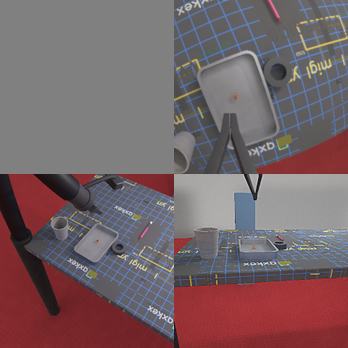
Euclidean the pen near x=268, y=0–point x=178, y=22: 19.1 cm
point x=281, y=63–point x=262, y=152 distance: 19.9 cm
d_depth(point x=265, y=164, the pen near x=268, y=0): 5.0 cm
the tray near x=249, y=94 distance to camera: 27.5 cm
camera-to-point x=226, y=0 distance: 24.9 cm
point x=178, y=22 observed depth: 23.7 cm
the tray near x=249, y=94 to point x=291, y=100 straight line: 9.1 cm
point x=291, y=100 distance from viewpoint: 29.3 cm
